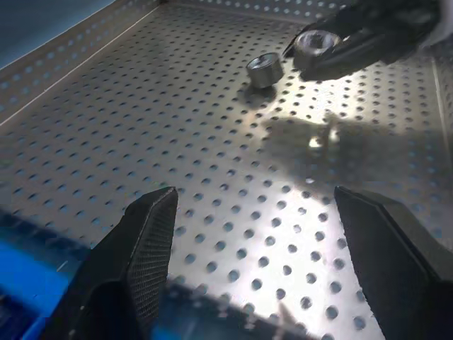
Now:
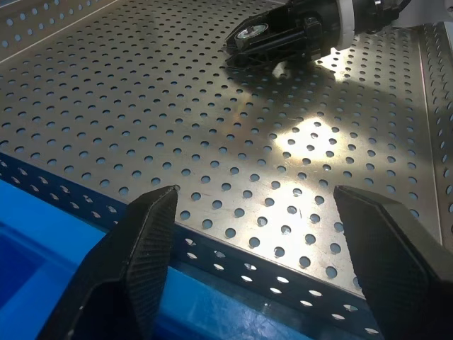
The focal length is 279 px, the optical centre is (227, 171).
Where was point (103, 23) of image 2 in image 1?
[114, 58]
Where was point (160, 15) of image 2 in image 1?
[170, 43]
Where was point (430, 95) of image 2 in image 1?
[448, 117]
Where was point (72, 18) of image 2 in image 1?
[86, 54]
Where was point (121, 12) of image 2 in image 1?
[132, 43]
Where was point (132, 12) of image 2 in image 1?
[143, 42]
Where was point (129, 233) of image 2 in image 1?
on the gripper
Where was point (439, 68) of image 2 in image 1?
out of view
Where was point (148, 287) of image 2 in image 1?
on the gripper
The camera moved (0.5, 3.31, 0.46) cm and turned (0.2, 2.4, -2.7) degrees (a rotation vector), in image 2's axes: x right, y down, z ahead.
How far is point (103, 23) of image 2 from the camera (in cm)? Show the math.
In image 1: (114, 58)
Lens distortion: too large to triangulate
Depth ≈ 34.4 cm
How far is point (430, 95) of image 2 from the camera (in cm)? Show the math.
In image 1: (448, 117)
Lens distortion: small
With the camera's turn undone = (448, 117) rotated by (-0.2, -2.4, 2.7) degrees = (432, 130)
Disparity in y = 130 − 95 = 35 px
Pixels from centre = 130 − 171 = -41 px
Depth = (focal length × move down − pixels from centre × move ahead) / disparity = (279 × 3.31 − (-41) × 0.46) / 35 = (923.49 − (-18.86)) / 35 = 942.35 / 35 = 26.9 cm
